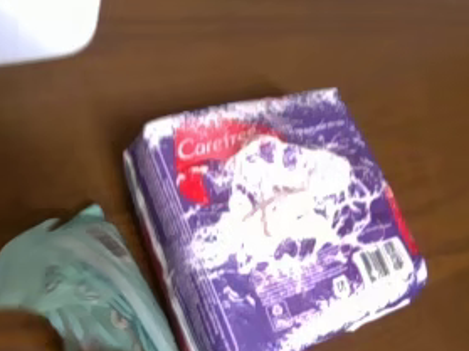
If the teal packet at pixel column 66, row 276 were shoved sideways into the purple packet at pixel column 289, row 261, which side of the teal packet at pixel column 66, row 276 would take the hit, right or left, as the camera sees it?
Right.
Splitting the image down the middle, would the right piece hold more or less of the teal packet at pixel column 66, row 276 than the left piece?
Less.
